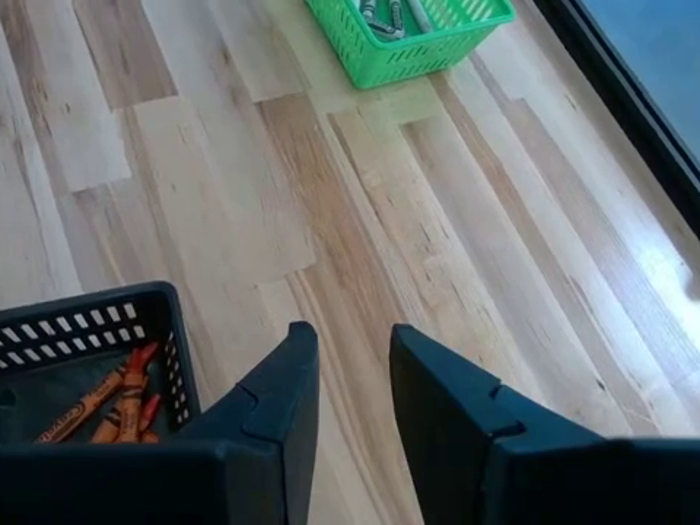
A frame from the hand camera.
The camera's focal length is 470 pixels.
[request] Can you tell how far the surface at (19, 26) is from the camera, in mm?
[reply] 284 millimeters
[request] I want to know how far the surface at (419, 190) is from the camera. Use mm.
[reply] 320 millimeters
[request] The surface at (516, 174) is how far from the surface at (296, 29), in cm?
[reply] 19.0 centimeters
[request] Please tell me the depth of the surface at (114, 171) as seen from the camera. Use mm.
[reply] 268 millimeters
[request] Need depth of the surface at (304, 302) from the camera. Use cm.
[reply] 27.2 centimeters
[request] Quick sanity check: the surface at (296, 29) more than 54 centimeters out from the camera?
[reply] nope
